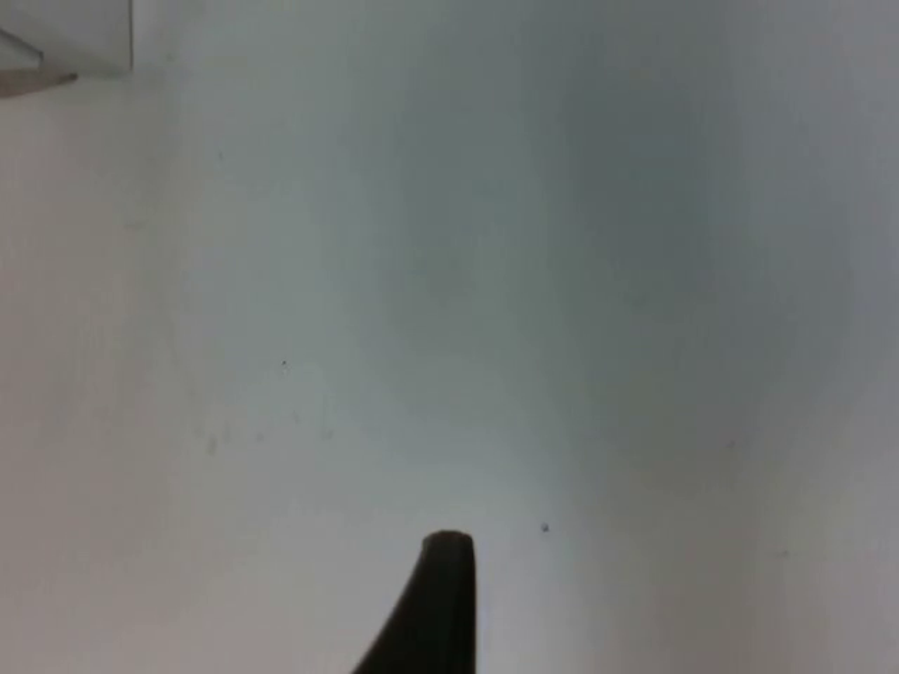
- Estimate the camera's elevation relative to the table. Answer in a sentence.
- The camera is at 10.8 inches.
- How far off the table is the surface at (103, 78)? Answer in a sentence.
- It's 0.0 inches up.
